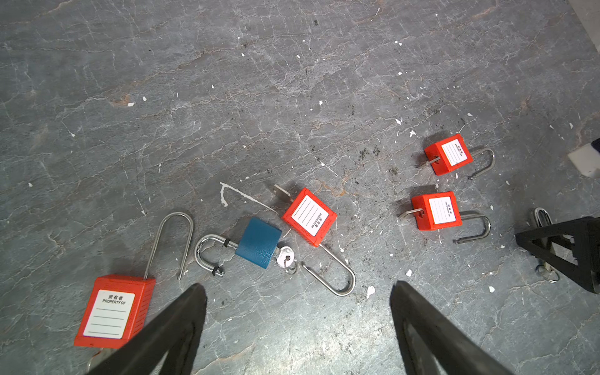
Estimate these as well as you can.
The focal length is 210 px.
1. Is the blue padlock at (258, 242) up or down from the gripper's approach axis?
In the gripper's own frame, pointing straight at the blue padlock at (258, 242) requires the gripper to move down.
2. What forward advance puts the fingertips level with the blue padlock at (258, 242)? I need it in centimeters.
Counting only the direction the gripper points, the blue padlock at (258, 242) is ahead of the jaw tips by 9.5 cm.
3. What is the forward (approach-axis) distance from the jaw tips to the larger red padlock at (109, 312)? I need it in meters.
The axial distance from the jaws to the larger red padlock at (109, 312) is 0.044 m.
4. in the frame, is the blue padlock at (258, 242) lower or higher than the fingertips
The blue padlock at (258, 242) is higher in the frame.
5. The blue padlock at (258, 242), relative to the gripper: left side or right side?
To center on the blue padlock at (258, 242), the arm must translate left.
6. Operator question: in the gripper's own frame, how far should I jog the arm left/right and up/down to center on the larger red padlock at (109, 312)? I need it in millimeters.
The sideways and vertical offset from the gripper's axis to the larger red padlock at (109, 312) is 149 mm to the left and 76 mm down.
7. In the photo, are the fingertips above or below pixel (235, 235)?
The fingertips appear below pixel (235, 235) in the photo.
